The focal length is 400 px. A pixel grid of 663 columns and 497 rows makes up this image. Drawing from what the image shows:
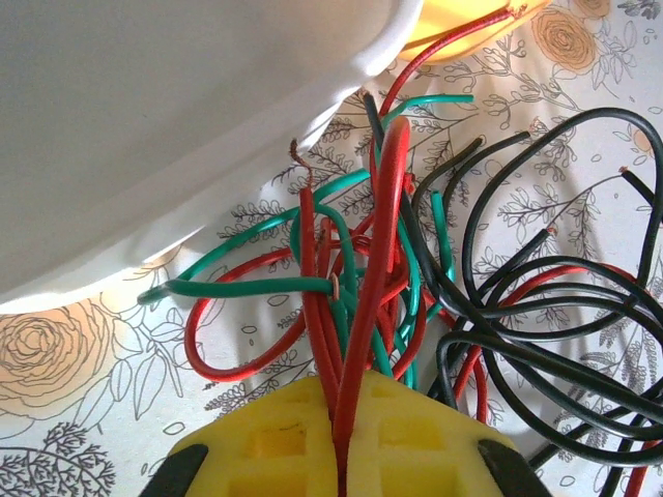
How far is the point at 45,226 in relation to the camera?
4.65 inches

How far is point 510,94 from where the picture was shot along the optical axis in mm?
185

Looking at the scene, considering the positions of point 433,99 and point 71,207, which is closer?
point 71,207

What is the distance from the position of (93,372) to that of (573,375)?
0.408 ft

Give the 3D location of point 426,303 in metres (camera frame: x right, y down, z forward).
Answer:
(0.031, 0.019, 0.137)

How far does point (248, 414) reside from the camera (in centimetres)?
7.3

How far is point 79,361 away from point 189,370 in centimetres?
3.0

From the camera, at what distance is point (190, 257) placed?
12.9cm

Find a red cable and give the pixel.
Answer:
(373, 259)

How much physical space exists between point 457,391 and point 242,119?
0.393 ft

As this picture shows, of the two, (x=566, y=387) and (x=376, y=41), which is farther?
(x=566, y=387)

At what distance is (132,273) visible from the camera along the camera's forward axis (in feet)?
0.404

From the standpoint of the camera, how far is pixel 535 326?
15.4 centimetres

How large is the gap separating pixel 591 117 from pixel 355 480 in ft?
0.679

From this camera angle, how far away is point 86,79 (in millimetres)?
133

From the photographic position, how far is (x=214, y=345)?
123 millimetres

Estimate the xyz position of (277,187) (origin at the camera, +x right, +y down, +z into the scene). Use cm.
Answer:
(-2.0, -2.2, 14.3)

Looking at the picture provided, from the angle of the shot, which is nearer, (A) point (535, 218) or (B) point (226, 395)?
(B) point (226, 395)
